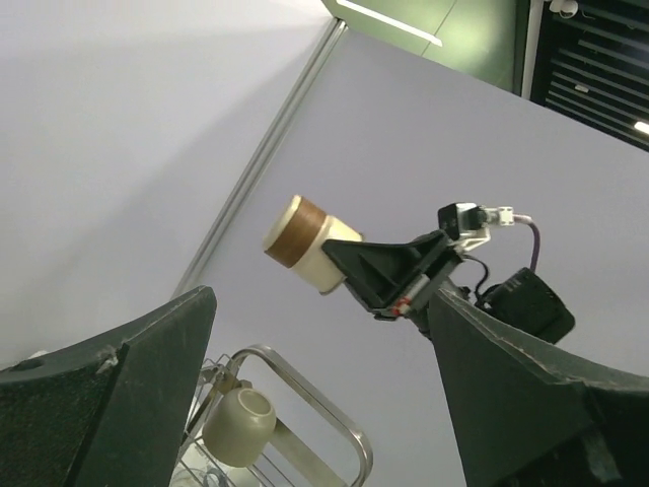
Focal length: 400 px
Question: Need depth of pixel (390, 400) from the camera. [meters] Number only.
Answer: 0.785

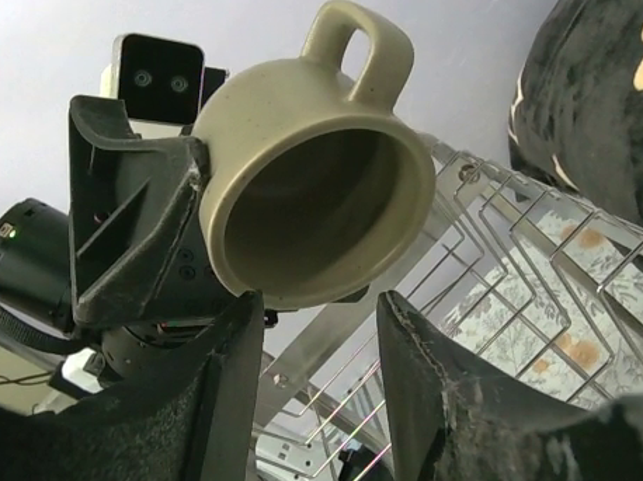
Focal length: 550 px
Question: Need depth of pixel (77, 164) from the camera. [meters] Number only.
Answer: 0.211

